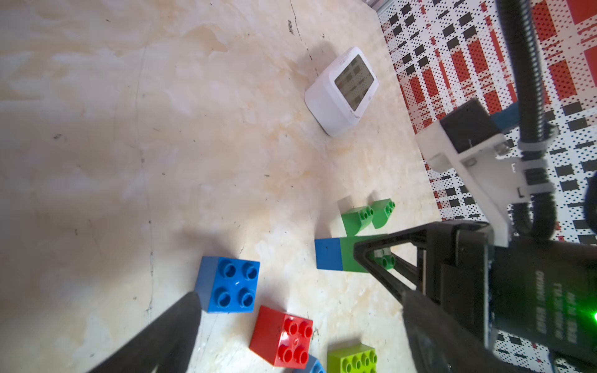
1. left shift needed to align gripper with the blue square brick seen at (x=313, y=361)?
No
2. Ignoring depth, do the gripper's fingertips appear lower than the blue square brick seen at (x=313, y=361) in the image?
No
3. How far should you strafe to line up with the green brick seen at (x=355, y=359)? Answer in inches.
Right: 2.3 inches
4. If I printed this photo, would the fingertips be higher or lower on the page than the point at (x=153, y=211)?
Lower
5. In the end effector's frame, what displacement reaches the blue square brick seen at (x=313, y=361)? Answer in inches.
Right: 0.5 inches; down: 5.4 inches; forward: 1.6 inches
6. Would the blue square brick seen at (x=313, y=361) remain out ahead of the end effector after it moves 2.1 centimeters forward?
Yes
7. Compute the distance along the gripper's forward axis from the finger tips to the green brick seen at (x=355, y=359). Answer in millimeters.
59 millimeters
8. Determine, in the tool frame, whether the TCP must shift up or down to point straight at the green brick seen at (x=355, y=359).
Down
